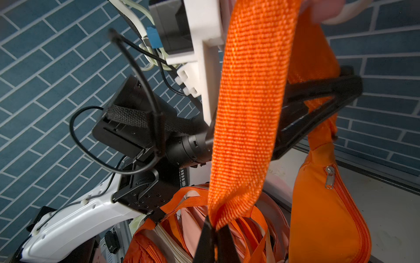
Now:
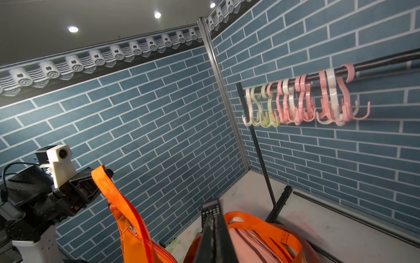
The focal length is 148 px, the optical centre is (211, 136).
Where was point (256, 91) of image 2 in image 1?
out of view
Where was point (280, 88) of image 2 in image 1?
out of view
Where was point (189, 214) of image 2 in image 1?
hidden
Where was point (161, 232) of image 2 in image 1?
hidden
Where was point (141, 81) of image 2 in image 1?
out of view
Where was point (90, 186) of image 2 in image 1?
moved
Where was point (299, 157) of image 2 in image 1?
hidden
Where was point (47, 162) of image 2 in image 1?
moved
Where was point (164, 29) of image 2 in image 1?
out of view
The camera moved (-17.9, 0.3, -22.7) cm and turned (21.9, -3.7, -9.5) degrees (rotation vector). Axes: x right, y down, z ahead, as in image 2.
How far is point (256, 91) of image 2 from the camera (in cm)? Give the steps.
Match in image 1: out of view, so can't triangulate
Estimated depth ≈ 49.2 cm
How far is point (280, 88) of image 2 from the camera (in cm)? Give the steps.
Match in image 1: out of view, so can't triangulate
Estimated depth ≈ 41.5 cm
